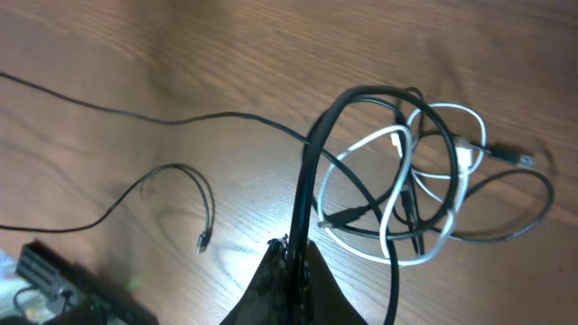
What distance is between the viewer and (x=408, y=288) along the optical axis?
353mm

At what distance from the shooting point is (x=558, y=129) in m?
0.307

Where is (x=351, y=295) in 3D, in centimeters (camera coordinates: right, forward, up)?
(8.4, 37.4, -17.3)

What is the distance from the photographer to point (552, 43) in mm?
308

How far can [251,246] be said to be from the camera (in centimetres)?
41.6

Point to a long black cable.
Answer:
(180,122)

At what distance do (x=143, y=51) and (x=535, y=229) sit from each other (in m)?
0.582

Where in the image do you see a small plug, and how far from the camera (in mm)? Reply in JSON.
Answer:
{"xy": [200, 243], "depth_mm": 441}

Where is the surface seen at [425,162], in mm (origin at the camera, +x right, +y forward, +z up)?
(166, 347, -2)

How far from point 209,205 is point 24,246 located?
391mm

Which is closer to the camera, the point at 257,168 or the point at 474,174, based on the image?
the point at 474,174

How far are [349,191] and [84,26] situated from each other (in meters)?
0.532

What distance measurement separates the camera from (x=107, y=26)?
0.493 meters

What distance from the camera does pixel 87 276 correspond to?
0.512 meters

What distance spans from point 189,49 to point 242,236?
29.1 cm

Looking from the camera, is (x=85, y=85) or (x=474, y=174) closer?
(x=474, y=174)

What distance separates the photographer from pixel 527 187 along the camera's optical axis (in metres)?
0.316

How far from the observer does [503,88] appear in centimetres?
32.2

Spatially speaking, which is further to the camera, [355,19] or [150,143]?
[150,143]
